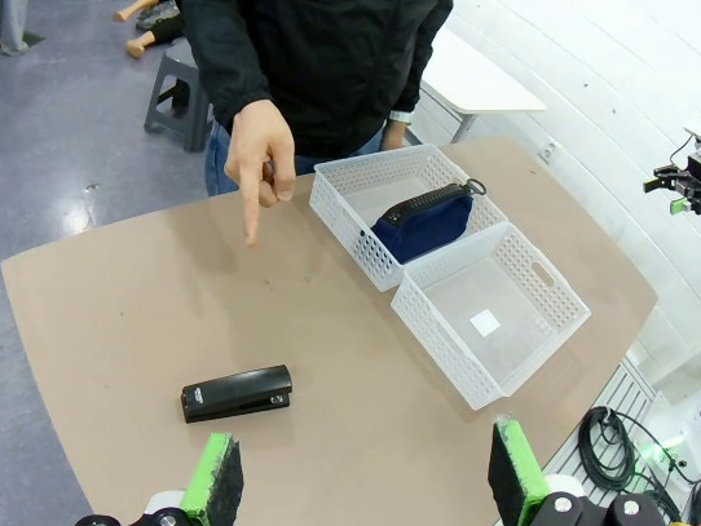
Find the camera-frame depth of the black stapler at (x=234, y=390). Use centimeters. Estimated at 45.4 cm.
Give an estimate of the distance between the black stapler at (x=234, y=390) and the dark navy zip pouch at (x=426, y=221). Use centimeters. I get 39.9 cm.
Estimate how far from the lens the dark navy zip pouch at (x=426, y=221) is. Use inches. Approximately 28.0 in.
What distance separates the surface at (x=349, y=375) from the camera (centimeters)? That's 56.6 cm.
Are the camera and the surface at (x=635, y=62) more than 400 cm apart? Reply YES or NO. NO
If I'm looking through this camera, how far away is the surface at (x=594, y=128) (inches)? 69.7 in, roughly.
